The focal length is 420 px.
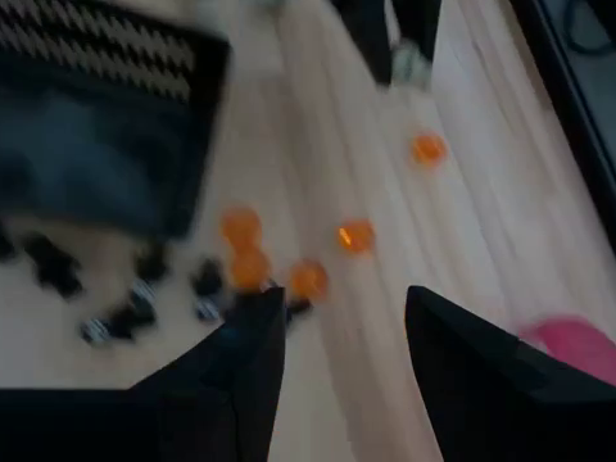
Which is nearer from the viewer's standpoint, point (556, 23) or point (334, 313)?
point (334, 313)

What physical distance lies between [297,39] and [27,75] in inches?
6.79

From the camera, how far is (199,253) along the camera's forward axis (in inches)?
9.19

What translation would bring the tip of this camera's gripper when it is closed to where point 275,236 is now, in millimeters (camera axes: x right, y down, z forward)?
(-30, -16, 143)

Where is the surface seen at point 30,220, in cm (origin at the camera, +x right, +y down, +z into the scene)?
(-14.0, -0.5, 20.8)

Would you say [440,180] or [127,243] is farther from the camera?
[440,180]

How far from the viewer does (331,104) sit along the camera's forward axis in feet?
0.97

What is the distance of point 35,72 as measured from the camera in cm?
23.0

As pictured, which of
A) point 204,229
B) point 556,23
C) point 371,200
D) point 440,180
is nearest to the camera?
point 204,229

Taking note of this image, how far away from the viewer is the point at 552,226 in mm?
336

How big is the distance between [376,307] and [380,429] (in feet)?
0.23

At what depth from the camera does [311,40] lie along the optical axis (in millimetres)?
305

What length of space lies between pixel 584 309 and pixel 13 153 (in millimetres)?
397

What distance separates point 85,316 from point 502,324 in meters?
0.26

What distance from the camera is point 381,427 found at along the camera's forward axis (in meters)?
0.24

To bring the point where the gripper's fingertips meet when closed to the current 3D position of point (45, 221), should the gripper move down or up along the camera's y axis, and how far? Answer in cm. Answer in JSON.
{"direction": "up", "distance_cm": 2.4}

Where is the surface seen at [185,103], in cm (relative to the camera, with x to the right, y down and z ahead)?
(-7.4, -7.7, 25.0)

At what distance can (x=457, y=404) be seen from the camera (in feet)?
0.25

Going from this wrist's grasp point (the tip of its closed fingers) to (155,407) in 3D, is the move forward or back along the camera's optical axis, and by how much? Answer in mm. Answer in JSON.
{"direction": "back", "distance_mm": 73}

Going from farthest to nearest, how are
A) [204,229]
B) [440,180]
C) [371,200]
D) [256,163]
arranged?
[440,180]
[371,200]
[256,163]
[204,229]

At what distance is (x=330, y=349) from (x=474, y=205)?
15.8 centimetres

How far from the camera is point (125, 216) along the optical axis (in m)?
0.23

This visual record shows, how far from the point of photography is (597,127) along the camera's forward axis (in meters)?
0.36

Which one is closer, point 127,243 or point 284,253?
point 127,243

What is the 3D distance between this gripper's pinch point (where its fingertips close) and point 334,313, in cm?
14.6

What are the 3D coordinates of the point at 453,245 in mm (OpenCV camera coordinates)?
(103, 11, 296)

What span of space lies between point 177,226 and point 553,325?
0.748ft
